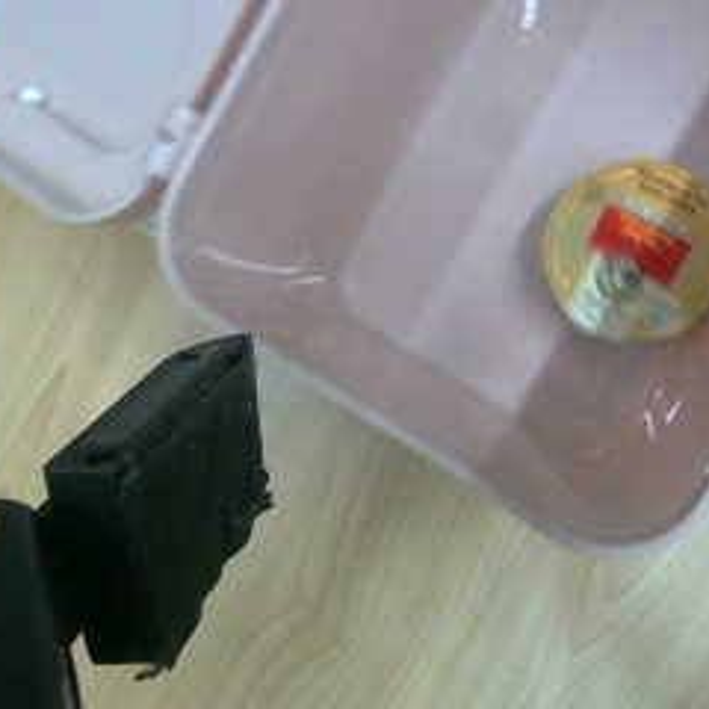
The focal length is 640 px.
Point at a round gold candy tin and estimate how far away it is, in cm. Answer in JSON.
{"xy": [636, 240], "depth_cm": 25.4}
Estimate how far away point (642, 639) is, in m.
0.276
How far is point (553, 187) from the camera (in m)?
0.273
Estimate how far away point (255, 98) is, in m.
0.174
